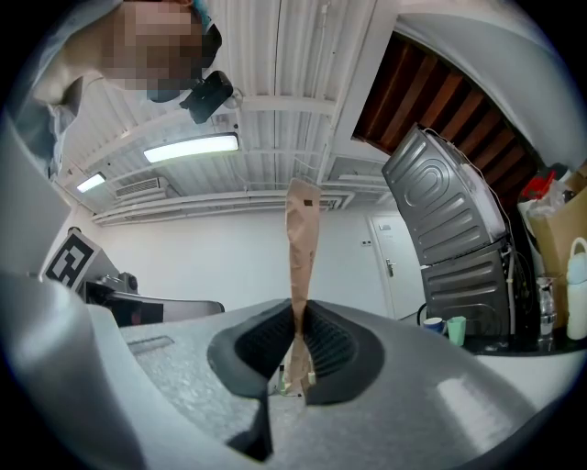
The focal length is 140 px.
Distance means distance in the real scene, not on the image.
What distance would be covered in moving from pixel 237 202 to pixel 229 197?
0.457 feet

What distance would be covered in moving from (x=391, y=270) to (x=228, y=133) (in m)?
3.128

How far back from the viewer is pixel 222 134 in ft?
3.689

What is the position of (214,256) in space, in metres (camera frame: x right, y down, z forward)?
(-1.334, 0.422, 2.008)

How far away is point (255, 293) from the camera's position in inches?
74.09

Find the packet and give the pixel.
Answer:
(301, 240)

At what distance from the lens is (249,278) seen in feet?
6.396

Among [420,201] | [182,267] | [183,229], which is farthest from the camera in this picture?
[183,229]

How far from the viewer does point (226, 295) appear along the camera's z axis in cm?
182.0

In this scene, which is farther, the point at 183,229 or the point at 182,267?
the point at 183,229

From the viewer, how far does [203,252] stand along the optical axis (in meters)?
2.007

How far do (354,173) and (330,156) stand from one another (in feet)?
1.769

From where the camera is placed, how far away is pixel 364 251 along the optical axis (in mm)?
2315

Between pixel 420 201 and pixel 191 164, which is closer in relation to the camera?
pixel 420 201

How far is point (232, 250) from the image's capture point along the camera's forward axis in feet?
6.835

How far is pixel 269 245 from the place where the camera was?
2.176 metres

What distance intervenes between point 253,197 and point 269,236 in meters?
0.665

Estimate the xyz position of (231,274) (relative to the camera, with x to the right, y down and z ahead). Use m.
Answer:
(-1.002, 0.667, 1.944)
